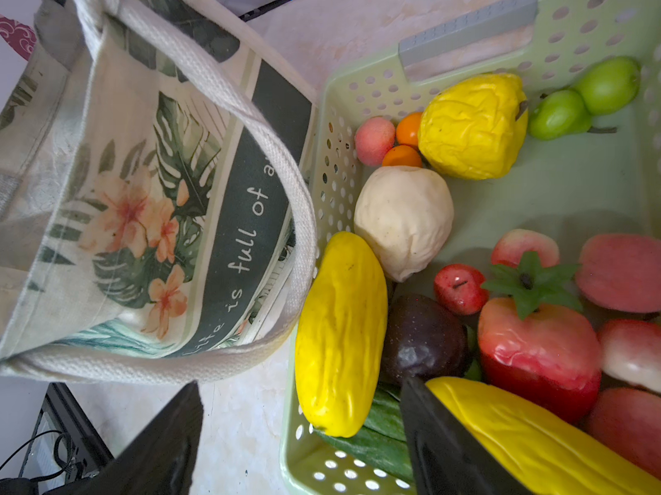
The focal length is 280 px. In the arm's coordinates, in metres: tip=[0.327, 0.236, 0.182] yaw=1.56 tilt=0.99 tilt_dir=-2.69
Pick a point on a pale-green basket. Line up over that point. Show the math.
Pale-green basket: pixel (560, 202)
Where the gripper would land: (381, 376)
Gap right in the image ≈ 0.117 m
Gap up in the image ≈ 0.103 m
Image right, in the arm's axes = (cos(yaw), sin(yaw)) = (cos(1.56), sin(1.56)) = (0.011, 1.000)
Image up, in the arm's axes = (-sin(yaw), cos(yaw)) = (-1.000, 0.011)
Move = gap right · image right + gap up · image up = 0.117 · (0.011, 1.000) + 0.103 · (-1.000, 0.011) = (-0.102, 0.118) m
New position = tip + move = (0.327, 0.236) + (-0.102, 0.118) = (0.225, 0.354) m
Distance to move = √((-0.102)² + 0.118²) = 0.156 m
Lined up before moving (within 0.02 m)? 0.156 ≥ 0.02, so no
